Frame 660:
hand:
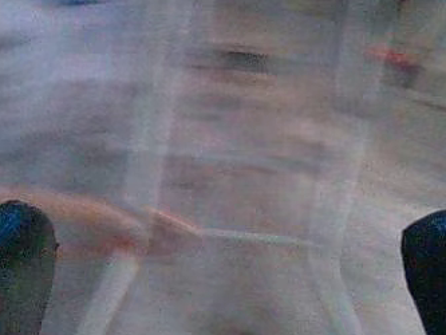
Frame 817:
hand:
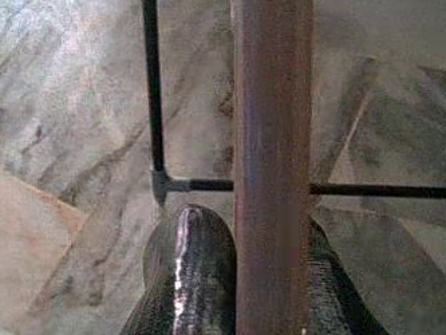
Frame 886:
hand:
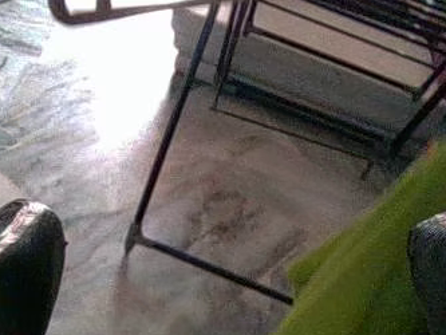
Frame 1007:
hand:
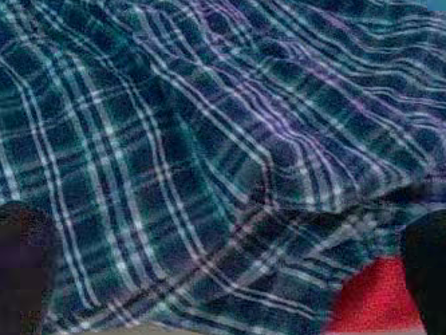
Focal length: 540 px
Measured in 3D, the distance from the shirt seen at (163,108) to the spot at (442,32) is 6 inches.
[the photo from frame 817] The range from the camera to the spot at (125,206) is 30 inches.
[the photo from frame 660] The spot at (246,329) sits 36 inches from the camera.
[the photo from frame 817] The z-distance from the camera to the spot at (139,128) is 33 inches.
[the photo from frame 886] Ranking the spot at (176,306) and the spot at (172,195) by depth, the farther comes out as the spot at (172,195).
